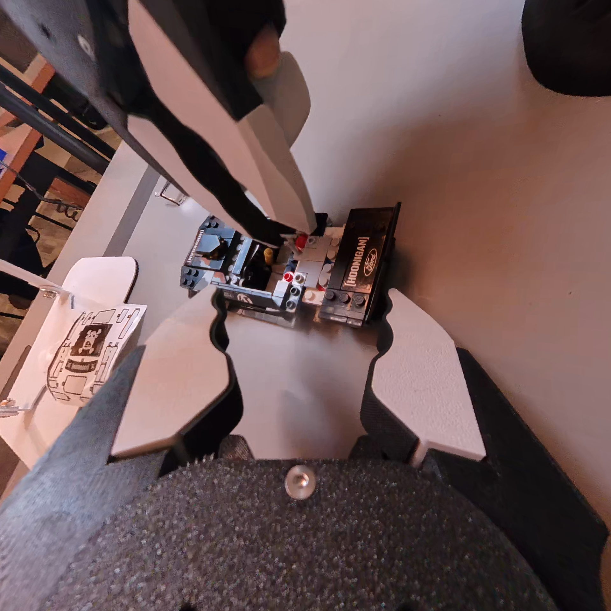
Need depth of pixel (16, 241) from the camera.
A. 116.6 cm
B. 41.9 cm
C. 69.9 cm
A
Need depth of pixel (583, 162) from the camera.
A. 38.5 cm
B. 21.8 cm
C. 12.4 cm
C
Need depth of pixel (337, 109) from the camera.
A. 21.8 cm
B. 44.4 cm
A
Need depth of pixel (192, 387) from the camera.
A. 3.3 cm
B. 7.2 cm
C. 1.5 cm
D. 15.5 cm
B
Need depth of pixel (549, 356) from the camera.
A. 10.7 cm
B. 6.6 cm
A
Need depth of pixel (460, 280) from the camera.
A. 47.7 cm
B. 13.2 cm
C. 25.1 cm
B
